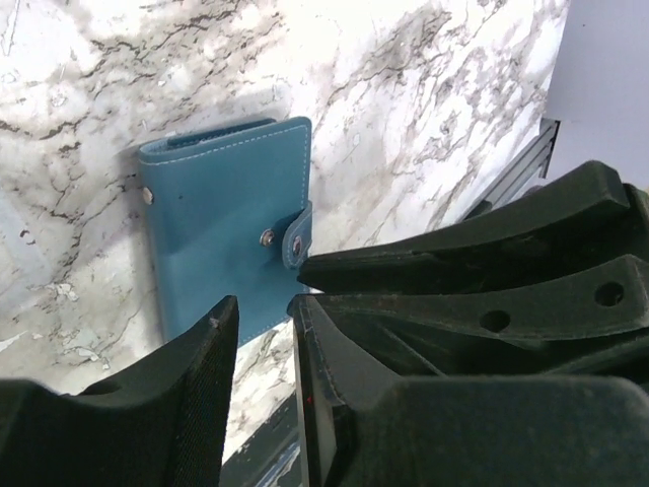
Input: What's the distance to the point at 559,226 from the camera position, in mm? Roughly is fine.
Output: 163 mm
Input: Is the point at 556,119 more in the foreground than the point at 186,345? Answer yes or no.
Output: no
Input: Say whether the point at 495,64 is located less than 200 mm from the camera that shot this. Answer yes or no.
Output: no
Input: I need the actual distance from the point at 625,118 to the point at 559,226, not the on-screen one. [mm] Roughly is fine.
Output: 536 mm
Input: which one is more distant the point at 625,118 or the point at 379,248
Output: the point at 625,118
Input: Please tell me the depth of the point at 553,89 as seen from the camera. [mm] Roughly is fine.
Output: 618 mm
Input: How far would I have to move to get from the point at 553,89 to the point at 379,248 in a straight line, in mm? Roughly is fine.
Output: 552 mm
